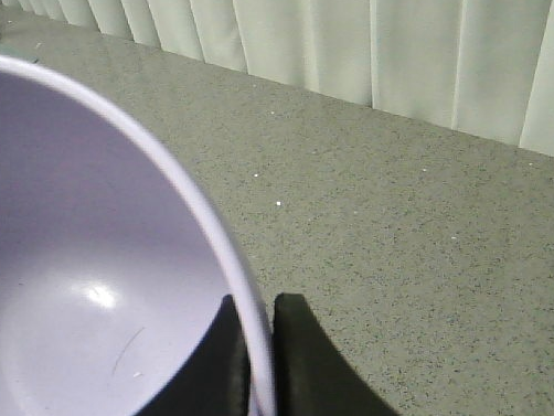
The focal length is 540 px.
Prompt: How far away does the lavender bowl at (46, 316) sit from the point where this was shot?
A. 17.2 centimetres
B. 80.8 centimetres
C. 37.2 centimetres
D. 7.9 centimetres
Response: A

Prompt: How far away does the point at (202, 330) sit from the point where this was shot?
A. 28.5 centimetres
B. 15.7 centimetres
Response: B

Prompt: How far away does the point at (150, 356) sit from the point where this was shot?
A. 6.3 centimetres
B. 16.5 centimetres
C. 10.2 centimetres
Response: B

Prompt: How far away does the point at (382, 131) sit from the point where this was shot?
A. 131.3 centimetres
B. 205.7 centimetres
C. 53.5 centimetres
D. 83.8 centimetres
Response: D

Prompt: How far away does the point at (417, 148) sit from the point where this was shot?
A. 50.7 centimetres
B. 20.6 centimetres
C. 32.3 centimetres
D. 79.5 centimetres
Response: D

Prompt: How far away does the point at (386, 88) sit from the point where this was shot?
A. 84.8 centimetres
B. 174.4 centimetres
Response: A

Prompt: What is the distance between the point at (382, 131) and the lavender bowl at (46, 316), measured point to point?
A. 72.1 centimetres
B. 154.9 centimetres
Response: A

